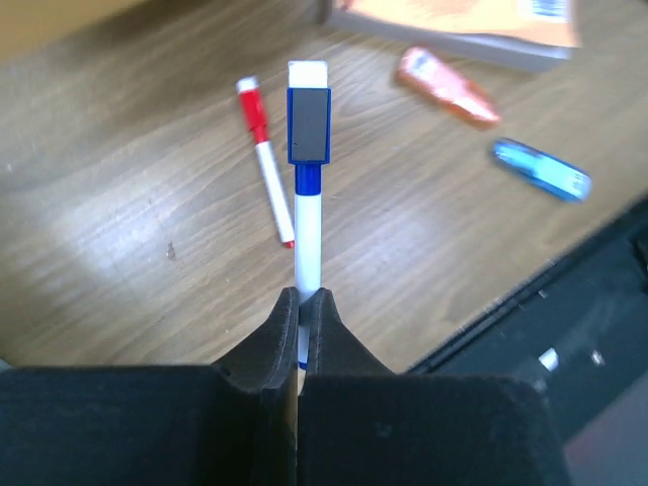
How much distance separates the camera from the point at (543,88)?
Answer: 12.4 inches
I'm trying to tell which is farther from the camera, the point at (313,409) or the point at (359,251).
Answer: the point at (359,251)
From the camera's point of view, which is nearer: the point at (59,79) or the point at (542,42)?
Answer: the point at (59,79)
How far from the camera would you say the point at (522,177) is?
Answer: 12.3 inches
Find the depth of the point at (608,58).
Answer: 12.9 inches
